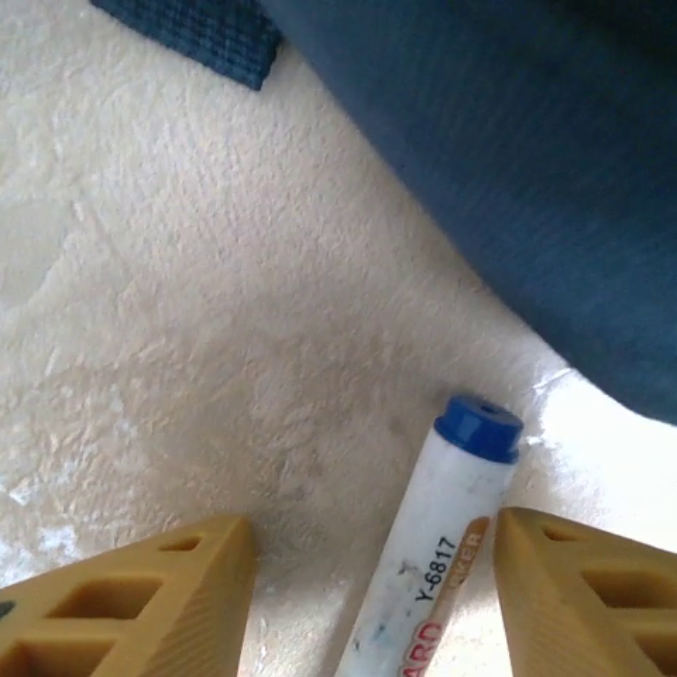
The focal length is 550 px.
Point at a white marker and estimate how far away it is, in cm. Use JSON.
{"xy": [425, 550], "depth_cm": 8.6}
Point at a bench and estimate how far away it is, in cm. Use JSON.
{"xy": [129, 282], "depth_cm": 8.2}
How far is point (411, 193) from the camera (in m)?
0.082
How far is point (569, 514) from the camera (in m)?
0.097
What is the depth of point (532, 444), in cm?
9.3
